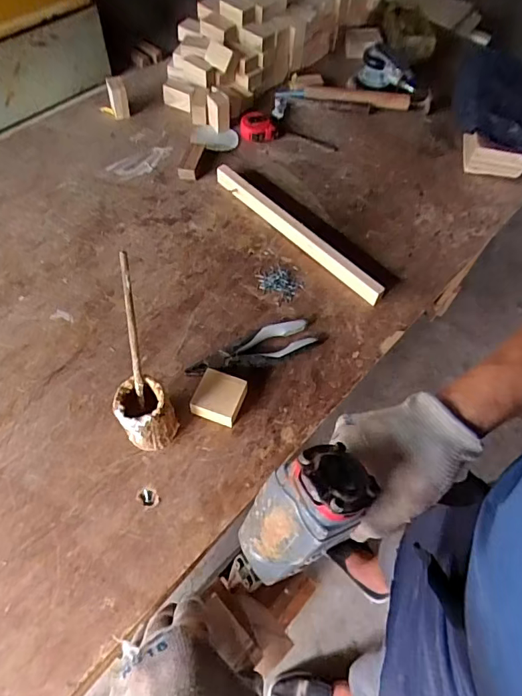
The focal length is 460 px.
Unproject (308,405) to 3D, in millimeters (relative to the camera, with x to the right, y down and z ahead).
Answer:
(66, 80, 644)

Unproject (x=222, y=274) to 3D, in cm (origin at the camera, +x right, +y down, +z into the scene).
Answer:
(-6.2, -11.9, 75.0)

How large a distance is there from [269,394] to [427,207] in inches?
17.68

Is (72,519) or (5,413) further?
(5,413)

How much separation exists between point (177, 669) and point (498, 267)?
5.389ft

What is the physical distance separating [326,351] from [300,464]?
1.294 feet

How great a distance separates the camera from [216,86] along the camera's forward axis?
0.878 metres

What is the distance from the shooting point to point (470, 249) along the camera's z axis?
0.778 metres

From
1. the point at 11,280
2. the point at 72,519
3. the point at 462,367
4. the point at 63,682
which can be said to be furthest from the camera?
the point at 462,367

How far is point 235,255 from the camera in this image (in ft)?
2.528

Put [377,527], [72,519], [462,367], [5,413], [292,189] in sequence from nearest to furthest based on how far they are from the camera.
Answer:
[377,527] < [72,519] < [5,413] < [292,189] < [462,367]

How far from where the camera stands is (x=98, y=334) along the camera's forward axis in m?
0.687

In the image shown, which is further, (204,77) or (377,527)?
(204,77)

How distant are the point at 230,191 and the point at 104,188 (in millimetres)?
224

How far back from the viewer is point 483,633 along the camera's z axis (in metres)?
0.295

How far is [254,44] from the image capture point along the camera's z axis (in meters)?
0.828

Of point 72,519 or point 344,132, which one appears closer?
point 72,519

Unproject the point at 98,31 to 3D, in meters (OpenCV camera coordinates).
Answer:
(-0.659, -1.281, 1.879)

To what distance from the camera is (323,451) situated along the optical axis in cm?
33.1

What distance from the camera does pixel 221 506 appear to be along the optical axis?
1.888 ft

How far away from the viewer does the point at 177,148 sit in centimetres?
85.7

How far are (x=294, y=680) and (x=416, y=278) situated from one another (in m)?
0.916

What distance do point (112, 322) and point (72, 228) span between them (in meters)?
0.204
